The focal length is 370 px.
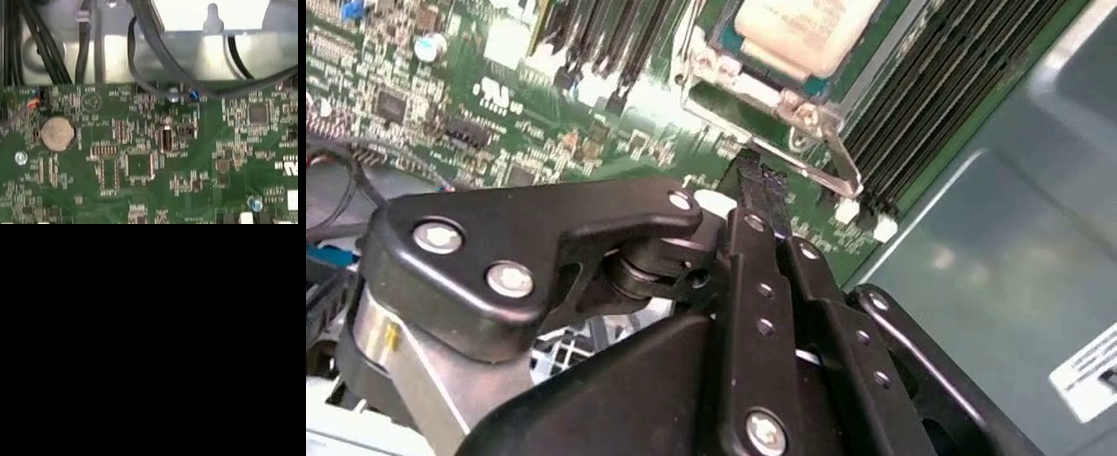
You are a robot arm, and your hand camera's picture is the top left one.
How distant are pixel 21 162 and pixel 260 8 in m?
0.16

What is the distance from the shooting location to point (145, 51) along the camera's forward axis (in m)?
0.24

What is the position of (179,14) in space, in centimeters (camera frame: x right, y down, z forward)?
(1.2, -3.9, 14.5)

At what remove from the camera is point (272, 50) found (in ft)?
0.80

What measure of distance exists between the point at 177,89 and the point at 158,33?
0.07m

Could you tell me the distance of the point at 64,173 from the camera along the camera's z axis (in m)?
0.22

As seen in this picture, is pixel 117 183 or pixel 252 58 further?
pixel 252 58

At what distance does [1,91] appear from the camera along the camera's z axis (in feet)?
0.72

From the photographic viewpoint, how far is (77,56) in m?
0.24

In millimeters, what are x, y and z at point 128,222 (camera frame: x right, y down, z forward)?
(-12, 67, 220)

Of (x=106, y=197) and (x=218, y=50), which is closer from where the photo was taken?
(x=106, y=197)

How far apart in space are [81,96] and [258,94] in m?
0.11

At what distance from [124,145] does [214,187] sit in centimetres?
6.1

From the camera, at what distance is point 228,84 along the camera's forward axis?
0.743 feet

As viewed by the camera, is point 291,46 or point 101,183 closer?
point 101,183

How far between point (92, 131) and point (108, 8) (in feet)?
0.27

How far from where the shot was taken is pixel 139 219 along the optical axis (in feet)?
0.72

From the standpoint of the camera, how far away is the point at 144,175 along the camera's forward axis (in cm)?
22.2

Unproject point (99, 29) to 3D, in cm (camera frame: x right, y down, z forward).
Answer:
(-3.3, -5.5, 24.1)

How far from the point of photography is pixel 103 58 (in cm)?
24.0

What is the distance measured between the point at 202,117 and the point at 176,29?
91 millimetres
